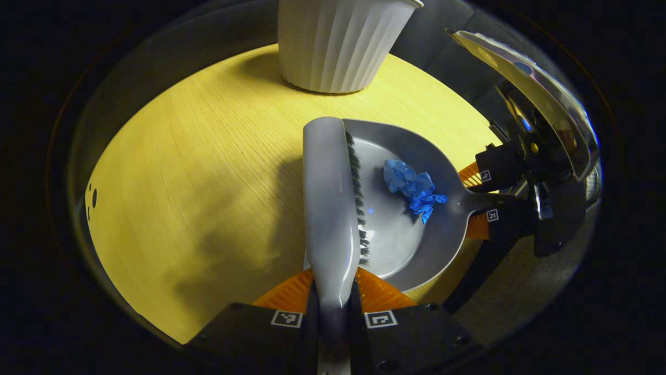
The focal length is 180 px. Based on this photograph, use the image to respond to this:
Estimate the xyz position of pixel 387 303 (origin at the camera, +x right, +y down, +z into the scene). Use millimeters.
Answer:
(30, 74, 76)

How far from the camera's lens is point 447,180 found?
7.18 inches

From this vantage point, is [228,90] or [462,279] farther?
[228,90]

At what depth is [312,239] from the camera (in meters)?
0.105

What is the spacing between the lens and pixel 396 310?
6.4 centimetres

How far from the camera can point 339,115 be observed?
0.830 ft

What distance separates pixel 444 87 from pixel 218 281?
680 millimetres

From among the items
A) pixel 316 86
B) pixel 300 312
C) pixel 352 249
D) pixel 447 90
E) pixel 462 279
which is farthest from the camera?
pixel 447 90

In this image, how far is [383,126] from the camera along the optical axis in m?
0.194

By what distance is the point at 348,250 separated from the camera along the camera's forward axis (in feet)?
0.333

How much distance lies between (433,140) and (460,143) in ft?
0.255

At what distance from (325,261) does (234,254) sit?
0.123 metres

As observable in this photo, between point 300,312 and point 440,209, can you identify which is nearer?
point 300,312

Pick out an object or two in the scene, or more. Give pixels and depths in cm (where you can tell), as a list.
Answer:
- white ribbed garbage bin (339,37)
- grey broom (331,201): 11.1 cm
- yellow wooden desktop (203,179): 18.4 cm

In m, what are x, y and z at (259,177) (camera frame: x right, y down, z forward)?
(-0.088, -0.013, 0.198)

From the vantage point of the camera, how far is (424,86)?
1.117 ft

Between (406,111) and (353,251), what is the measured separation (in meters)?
0.301

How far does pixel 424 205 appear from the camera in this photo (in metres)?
0.188
